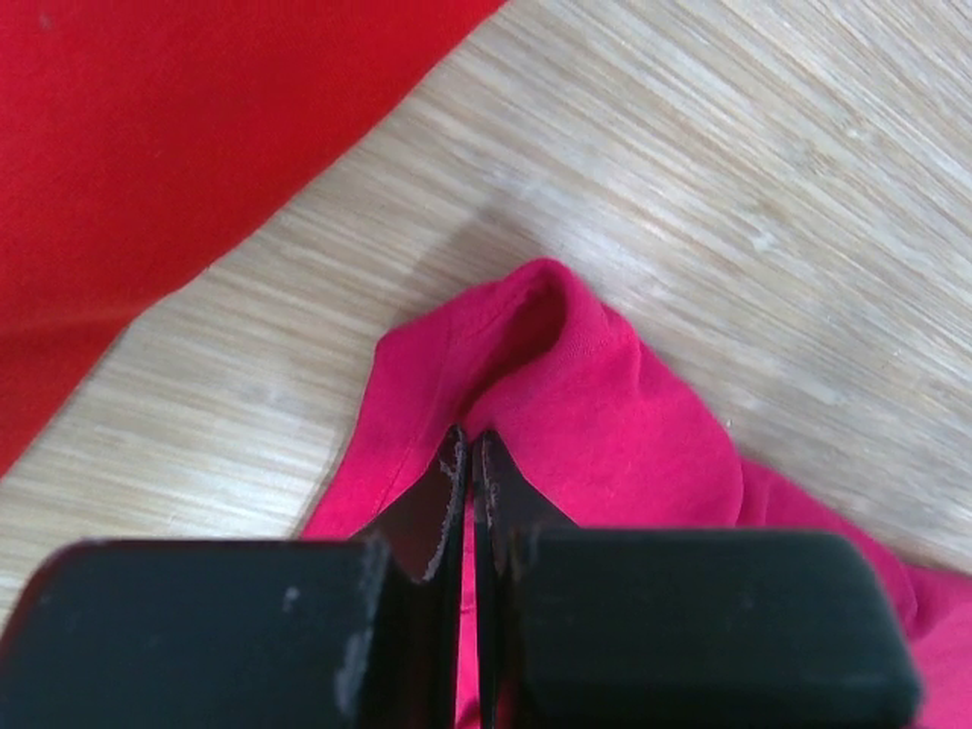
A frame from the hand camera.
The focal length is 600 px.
> Is the crimson t-shirt at (608, 412) on the gripper's line, within 1.7 centimeters? Reply YES or NO.
NO
> What's the depth of the crimson t-shirt at (608, 412) in this frame? No need to be exact.
16 centimeters
